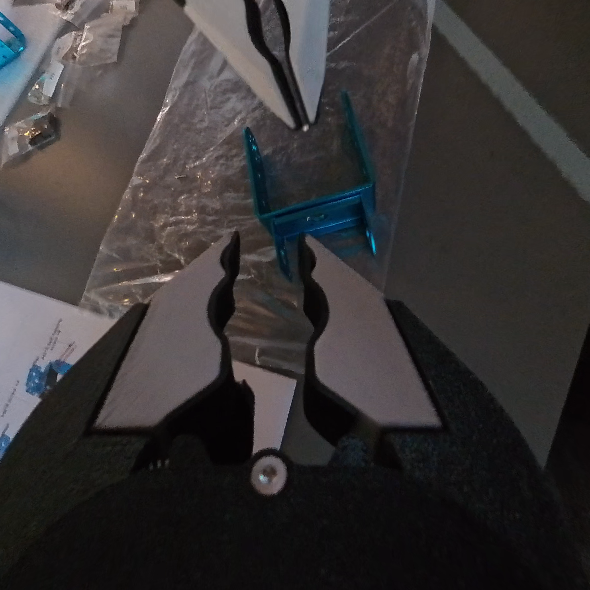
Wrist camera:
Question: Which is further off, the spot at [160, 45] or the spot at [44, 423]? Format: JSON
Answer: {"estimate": "spot at [160, 45]"}

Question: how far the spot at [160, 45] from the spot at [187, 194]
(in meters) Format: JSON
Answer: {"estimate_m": 0.152}

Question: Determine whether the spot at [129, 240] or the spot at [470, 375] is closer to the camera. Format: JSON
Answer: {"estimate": "spot at [470, 375]"}

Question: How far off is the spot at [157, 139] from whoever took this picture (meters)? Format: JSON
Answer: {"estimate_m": 0.212}

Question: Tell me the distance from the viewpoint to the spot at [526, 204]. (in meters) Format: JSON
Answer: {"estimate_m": 0.146}

